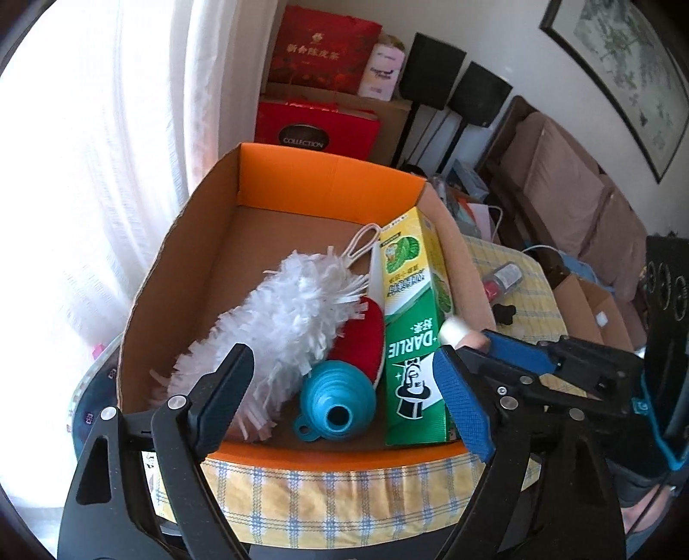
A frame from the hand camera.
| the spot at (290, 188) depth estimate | 12 in |
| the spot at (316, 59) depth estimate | 18 in |
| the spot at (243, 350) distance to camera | 4 in |
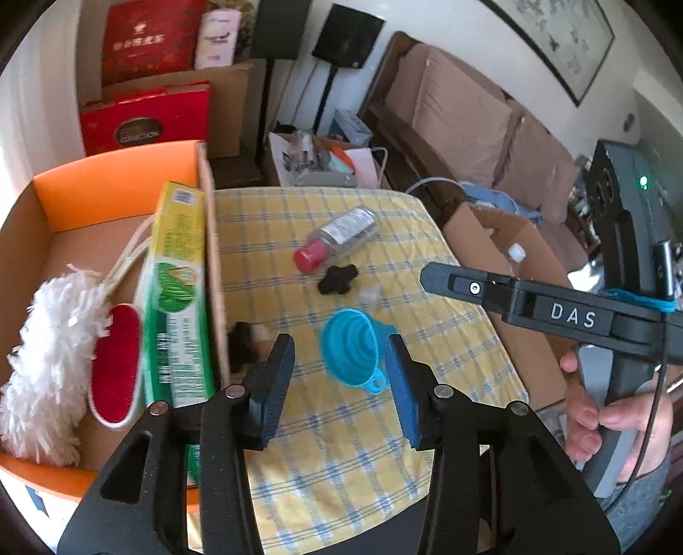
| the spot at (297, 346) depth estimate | 9 in |
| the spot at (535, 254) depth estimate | 18 in |
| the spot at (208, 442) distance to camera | 2 in |
